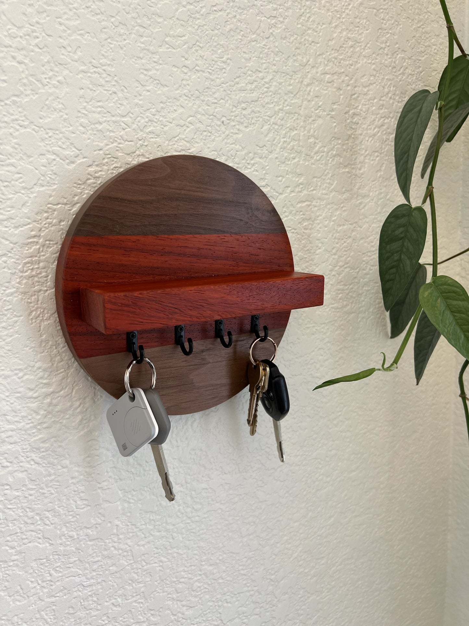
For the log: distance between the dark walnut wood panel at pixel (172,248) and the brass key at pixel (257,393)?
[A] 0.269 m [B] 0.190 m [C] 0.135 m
[C]
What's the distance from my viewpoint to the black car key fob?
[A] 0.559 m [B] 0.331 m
[A]
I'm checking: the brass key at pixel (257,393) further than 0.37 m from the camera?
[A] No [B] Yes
[B]
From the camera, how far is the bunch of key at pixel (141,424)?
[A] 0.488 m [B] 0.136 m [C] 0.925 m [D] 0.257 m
[A]
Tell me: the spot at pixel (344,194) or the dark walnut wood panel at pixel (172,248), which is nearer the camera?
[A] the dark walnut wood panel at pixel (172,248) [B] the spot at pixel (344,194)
[A]
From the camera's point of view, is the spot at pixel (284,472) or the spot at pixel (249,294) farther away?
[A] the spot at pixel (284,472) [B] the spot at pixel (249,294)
[A]
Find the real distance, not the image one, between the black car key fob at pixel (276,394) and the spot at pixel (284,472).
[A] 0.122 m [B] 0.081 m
[A]
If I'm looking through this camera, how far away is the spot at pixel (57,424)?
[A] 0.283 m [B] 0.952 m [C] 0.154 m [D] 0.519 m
[D]
